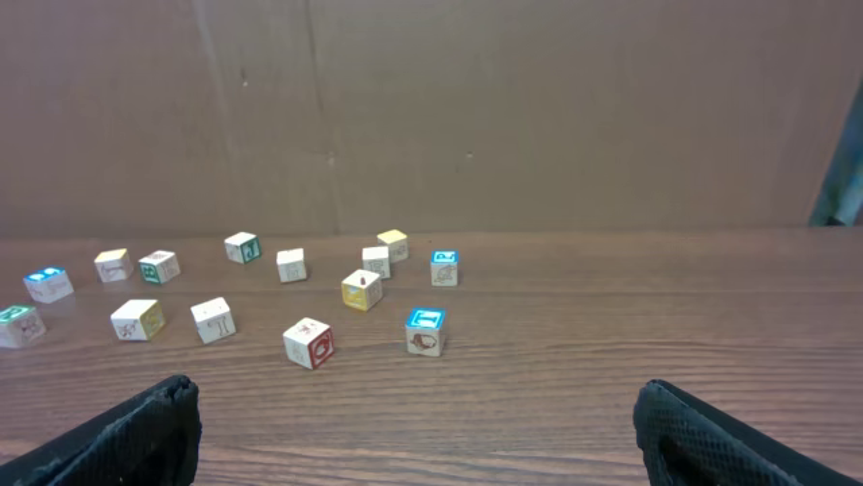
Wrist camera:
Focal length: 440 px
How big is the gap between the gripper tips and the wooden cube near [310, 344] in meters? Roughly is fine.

0.30 m.

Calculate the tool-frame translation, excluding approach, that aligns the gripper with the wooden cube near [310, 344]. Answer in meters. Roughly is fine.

0.10 m left, then 0.16 m down.

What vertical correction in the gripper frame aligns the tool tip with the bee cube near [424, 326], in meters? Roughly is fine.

0.16 m down.

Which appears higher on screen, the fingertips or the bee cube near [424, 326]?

The bee cube near [424, 326].

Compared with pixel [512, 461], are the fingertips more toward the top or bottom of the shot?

Top.

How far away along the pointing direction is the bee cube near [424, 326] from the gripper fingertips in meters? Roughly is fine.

0.25 m.

